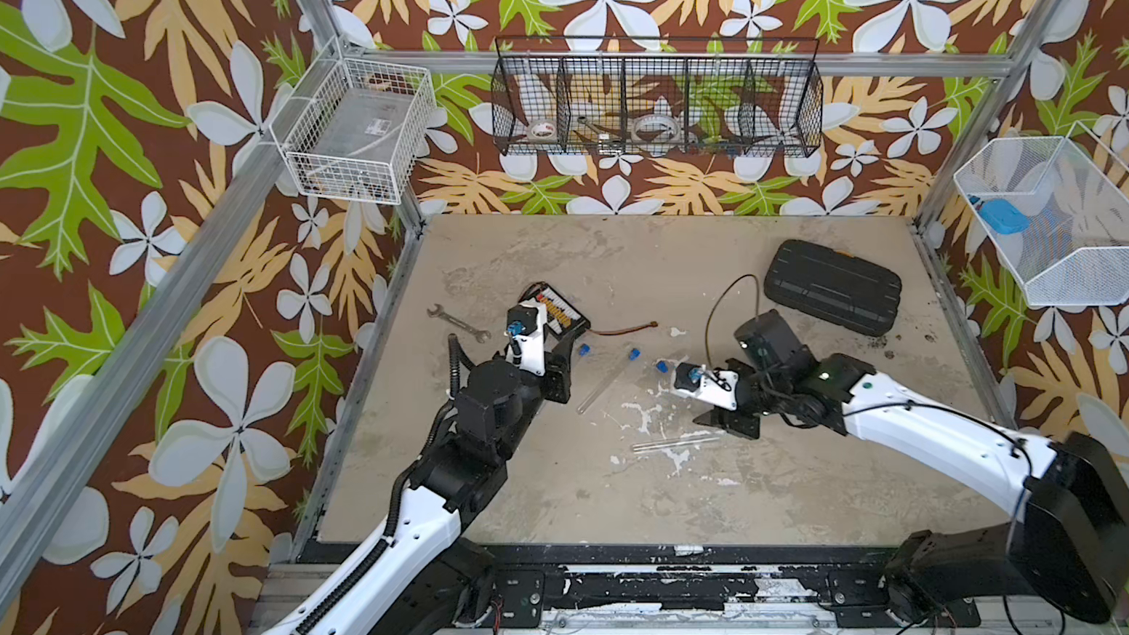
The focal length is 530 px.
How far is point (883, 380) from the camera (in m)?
0.58
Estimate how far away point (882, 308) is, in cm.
100.3
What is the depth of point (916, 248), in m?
1.22
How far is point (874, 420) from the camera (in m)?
0.55
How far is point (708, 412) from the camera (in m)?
0.75
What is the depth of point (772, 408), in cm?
68.9
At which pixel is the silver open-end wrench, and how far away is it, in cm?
(479, 334), 103.1 cm
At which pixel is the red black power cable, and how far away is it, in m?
(655, 323), 1.048 m
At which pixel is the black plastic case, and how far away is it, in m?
(806, 278), 1.050 m
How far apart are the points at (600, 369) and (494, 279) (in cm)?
31.7
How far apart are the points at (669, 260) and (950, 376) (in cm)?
58.2
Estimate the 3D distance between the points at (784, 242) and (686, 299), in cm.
23.8
